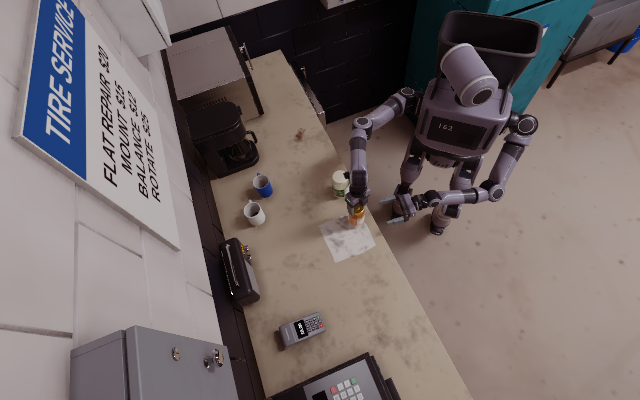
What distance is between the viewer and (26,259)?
416 mm

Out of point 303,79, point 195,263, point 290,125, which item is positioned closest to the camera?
point 195,263

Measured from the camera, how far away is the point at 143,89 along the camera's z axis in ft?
3.925

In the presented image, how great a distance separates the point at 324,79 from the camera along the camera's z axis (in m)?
2.535

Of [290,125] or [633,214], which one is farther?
[633,214]

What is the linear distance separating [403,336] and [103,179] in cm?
110.0

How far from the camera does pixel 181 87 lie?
5.231ft

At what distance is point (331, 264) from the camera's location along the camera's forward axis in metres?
1.365

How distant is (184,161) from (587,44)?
3.291m

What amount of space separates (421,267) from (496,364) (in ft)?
2.320

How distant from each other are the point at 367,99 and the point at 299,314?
2.216 m

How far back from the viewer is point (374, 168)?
2.687 metres

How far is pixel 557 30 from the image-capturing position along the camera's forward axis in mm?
1956

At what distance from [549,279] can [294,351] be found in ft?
6.159

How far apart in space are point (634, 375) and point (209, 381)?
246.3cm

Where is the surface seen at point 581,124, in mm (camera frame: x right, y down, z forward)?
(2251, -650, 2699)

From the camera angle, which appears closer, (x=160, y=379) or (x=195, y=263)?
(x=160, y=379)

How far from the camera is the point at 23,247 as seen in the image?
419 millimetres

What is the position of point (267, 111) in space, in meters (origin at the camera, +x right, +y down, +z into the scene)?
(-0.311, -0.524, 1.857)

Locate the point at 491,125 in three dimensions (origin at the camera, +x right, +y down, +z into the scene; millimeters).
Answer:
(698, -303, 1277)

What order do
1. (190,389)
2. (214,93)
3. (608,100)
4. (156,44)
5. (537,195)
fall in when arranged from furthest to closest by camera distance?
(608,100) → (537,195) → (214,93) → (156,44) → (190,389)

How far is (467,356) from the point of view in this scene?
194.1cm

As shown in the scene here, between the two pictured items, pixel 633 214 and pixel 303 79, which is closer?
pixel 303 79
